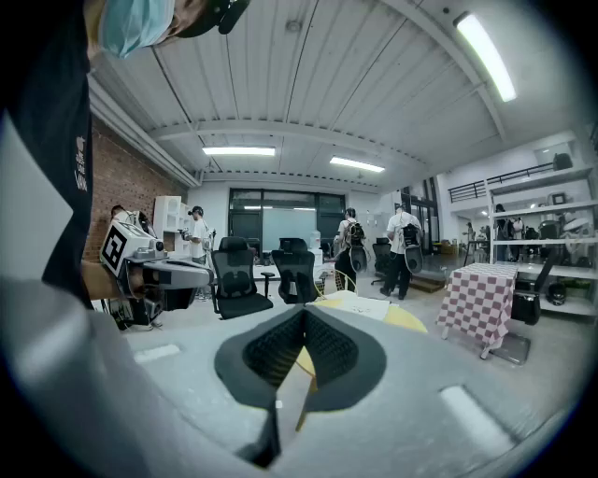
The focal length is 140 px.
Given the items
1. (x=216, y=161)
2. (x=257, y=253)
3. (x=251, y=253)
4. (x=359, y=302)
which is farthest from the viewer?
(x=257, y=253)

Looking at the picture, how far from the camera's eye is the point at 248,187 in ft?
13.000

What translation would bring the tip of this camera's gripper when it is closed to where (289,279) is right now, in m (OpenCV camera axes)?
(-0.146, 0.465, 1.519)

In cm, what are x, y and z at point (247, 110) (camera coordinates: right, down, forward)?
(-80.8, -184.2, 159.9)

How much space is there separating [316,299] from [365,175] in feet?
12.171

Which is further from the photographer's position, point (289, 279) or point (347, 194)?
point (347, 194)

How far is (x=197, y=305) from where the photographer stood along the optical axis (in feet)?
6.120

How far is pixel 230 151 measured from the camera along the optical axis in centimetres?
203.7

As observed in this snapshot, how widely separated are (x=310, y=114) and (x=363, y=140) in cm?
112.2

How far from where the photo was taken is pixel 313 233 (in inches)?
150.21

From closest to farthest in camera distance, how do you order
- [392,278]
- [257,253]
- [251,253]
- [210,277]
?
[210,277] → [251,253] → [392,278] → [257,253]

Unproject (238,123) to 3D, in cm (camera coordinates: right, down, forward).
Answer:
(-98.5, -174.5, 175.3)

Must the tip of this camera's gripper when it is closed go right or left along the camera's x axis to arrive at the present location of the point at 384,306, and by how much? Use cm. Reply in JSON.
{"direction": "right", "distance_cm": 45.7}

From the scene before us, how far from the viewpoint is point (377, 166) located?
2532mm

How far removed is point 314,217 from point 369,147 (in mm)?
2543

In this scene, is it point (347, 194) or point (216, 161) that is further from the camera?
point (347, 194)

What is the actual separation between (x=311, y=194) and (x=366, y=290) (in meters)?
3.179

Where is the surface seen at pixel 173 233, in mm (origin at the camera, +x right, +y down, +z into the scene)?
(-3038, -45, 2664)

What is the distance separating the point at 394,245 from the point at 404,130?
205.6 centimetres

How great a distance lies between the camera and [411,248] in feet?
6.586

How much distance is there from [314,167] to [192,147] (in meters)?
2.867

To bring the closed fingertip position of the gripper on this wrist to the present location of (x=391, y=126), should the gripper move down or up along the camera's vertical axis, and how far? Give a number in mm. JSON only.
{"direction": "up", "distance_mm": 1889}

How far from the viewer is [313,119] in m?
1.826

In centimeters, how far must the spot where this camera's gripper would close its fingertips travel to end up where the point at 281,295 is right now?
176.5

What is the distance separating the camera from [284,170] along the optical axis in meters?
3.618

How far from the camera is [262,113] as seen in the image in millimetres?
1689

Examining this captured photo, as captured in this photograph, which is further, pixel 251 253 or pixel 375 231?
pixel 375 231
